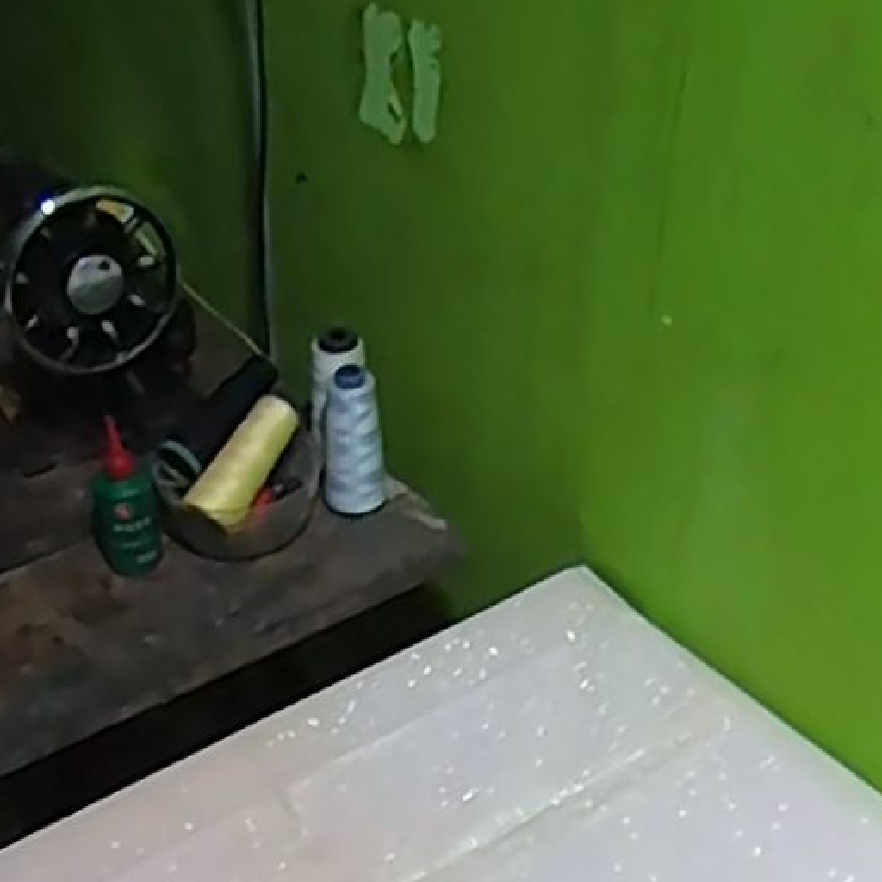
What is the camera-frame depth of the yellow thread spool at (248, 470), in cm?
89.9
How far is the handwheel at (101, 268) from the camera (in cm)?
89.3
